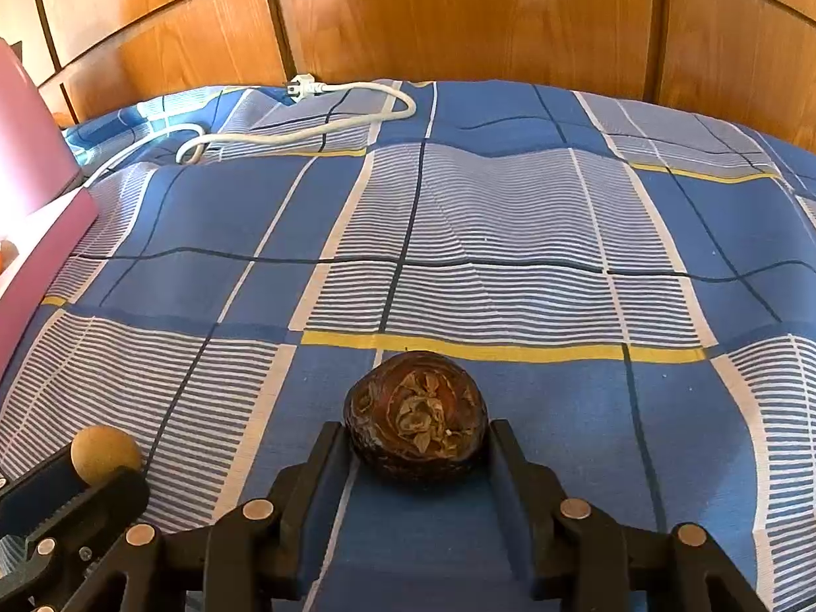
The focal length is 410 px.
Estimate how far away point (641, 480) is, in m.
0.10
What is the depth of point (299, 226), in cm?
20.8
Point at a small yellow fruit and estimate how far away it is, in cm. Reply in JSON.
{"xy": [99, 447], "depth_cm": 10.4}
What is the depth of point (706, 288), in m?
0.15
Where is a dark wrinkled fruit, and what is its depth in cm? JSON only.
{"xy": [414, 418], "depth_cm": 10.6}
